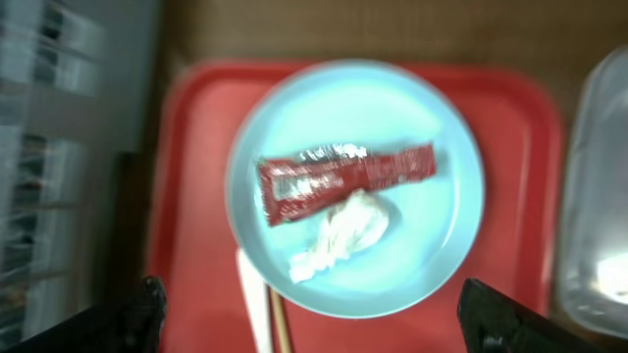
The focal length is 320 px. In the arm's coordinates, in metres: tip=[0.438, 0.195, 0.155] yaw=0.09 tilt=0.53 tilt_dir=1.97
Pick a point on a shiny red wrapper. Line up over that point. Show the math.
Shiny red wrapper: pixel (304, 186)
Where the gripper would land: (345, 237)
Gap right in the picture: about -0.031 m
Gap up in the picture: about 0.037 m
Picture right, in the arm's axes = (cos(yaw), sin(yaw)) = (cos(0.09), sin(0.09)) = (0.996, 0.090)
Picture up, in the arm's axes = (-sin(yaw), cos(yaw)) = (-0.090, 0.996)
Move = gap right * picture right + gap up * picture up = -0.031 * (0.996, 0.090) + 0.037 * (-0.090, 0.996) = (-0.034, 0.034) m
Goal = tip + move = (0.438, 0.195) + (-0.034, 0.034) = (0.404, 0.229) m
Length of the move = sqrt((-0.034)^2 + 0.034^2) = 0.048 m
Lined up to begin with (within 0.02 m)? 0.048 >= 0.02, so no
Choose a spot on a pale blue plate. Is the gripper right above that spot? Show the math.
Pale blue plate: pixel (358, 102)
Where the gripper would land: (345, 237)
Gap right in the picture: about 0.010 m
Gap up in the picture: about 0.100 m
Picture right, in the arm's axes = (cos(yaw), sin(yaw)) = (cos(0.09), sin(0.09)) = (0.996, 0.090)
Picture up, in the arm's axes = (-sin(yaw), cos(yaw)) = (-0.090, 0.996)
Move = gap right * picture right + gap up * picture up = 0.010 * (0.996, 0.090) + 0.100 * (-0.090, 0.996) = (0.001, 0.101) m
Goal = tip + move = (0.438, 0.195) + (0.001, 0.101) = (0.439, 0.296) m
Length of the move = sqrt(0.001^2 + 0.101^2) = 0.101 m
Lined up (within 0.02 m)? 0.101 >= 0.02, so no
